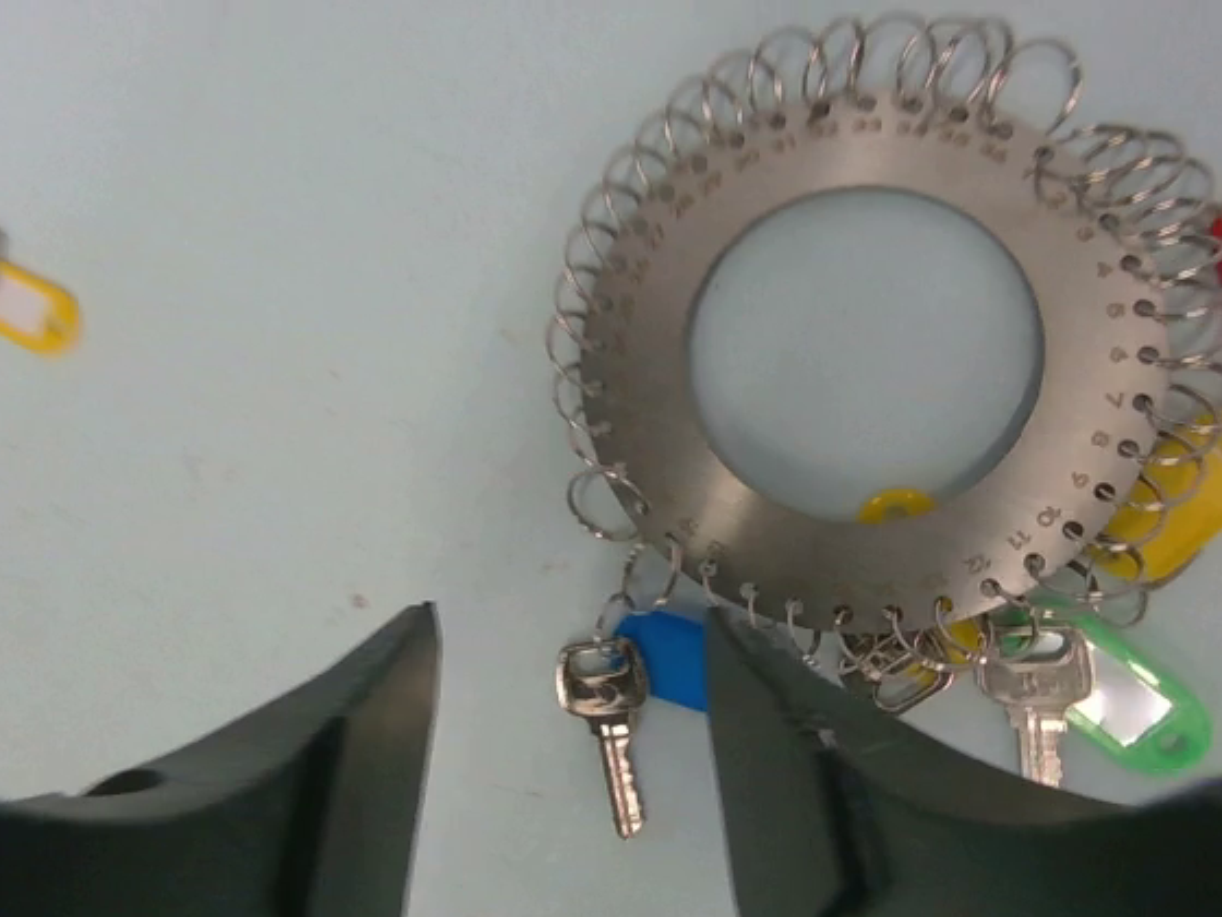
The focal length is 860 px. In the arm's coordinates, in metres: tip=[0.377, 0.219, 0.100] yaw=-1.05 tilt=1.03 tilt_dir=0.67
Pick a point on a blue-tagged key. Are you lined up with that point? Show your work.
Blue-tagged key: at (666, 638)
Going straight down, the gripper lands at: (649, 627)
Gap right in the picture ≈ 0.005 m
Gap up in the picture ≈ -0.003 m
Picture right, in the arm's axes = (cos(yaw), sin(yaw)) = (cos(-1.05), sin(-1.05)) = (0.498, -0.867)
Picture up, in the arm's axes = (-sin(yaw), cos(yaw)) = (0.867, 0.498)
Move = gap right · picture right + gap up · picture up = 0.005 · (0.498, -0.867) + (-0.003) · (0.867, 0.498) = (0.000, -0.006) m
Target = tip + move = (0.377, 0.219) + (0.000, -0.006) = (0.377, 0.213) m
Length of the move = √(0.000² + (-0.006)²) = 0.006 m
Lined up (within 0.02 m)? 0.006 < 0.02, so yes
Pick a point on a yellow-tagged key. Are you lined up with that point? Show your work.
Yellow-tagged key: at (22, 306)
Going straight down, the gripper lands at: (649, 627)
Gap right in the picture ≈ -0.211 m
Gap up in the picture ≈ 0.110 m
Picture right, in the arm's axes = (cos(yaw), sin(yaw)) = (cos(-1.05), sin(-1.05)) = (0.498, -0.867)
Picture up, in the arm's axes = (-sin(yaw), cos(yaw)) = (0.867, 0.498)
Move = gap right · picture right + gap up · picture up = -0.211 · (0.498, -0.867) + 0.110 · (0.867, 0.498) = (-0.010, 0.238) m
Target = tip + move = (0.377, 0.219) + (-0.010, 0.238) = (0.367, 0.457) m
Length of the move = √((-0.010)² + 0.238²) = 0.238 m
Lined up (within 0.02 m)? 0.238 ≥ 0.02, so no
